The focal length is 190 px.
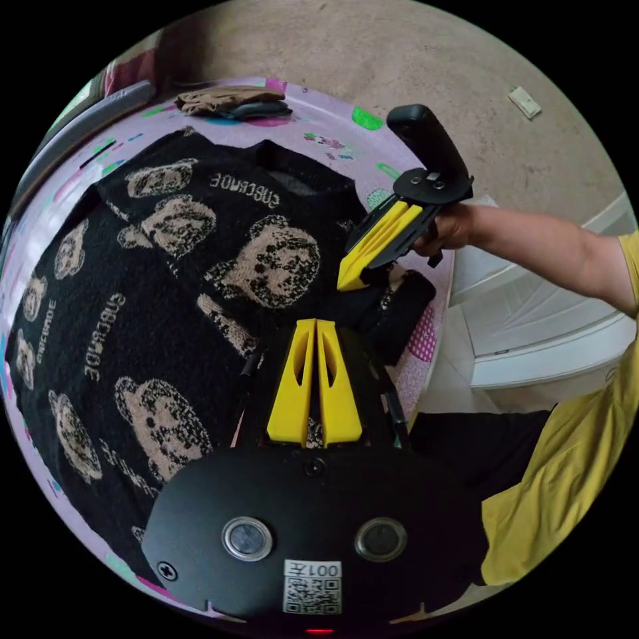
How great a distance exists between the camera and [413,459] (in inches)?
1.85

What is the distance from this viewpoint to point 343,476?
0.043 meters

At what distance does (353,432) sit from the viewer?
0.062 metres

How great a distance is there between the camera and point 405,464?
46 mm

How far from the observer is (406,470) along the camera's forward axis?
44 millimetres

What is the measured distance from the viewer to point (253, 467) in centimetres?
4.4
